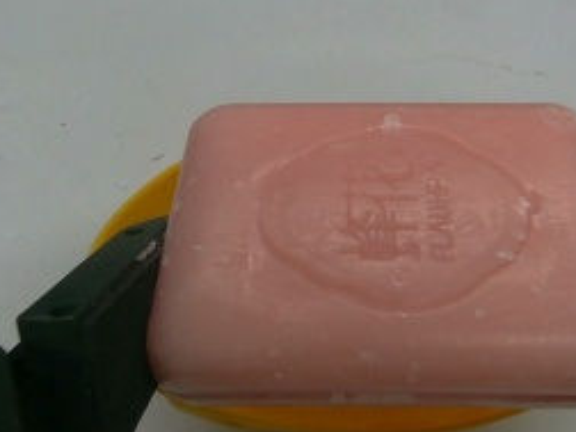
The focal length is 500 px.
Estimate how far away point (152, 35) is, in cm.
22.2
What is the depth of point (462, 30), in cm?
22.3
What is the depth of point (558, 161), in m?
0.083
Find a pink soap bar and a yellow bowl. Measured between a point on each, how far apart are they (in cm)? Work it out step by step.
Pink soap bar: pixel (396, 268), depth ≈ 7.3 cm
Yellow bowl: pixel (360, 421), depth ≈ 9.4 cm
Difference in the image plane ≈ 3.2 cm
Depth difference = 9.4 - 7.3 = 2.1 cm
Total distance = sqrt(difference in the image plane^2 + depth difference^2) = sqrt(3.2^2 + 2.1^2) = 3.8 cm
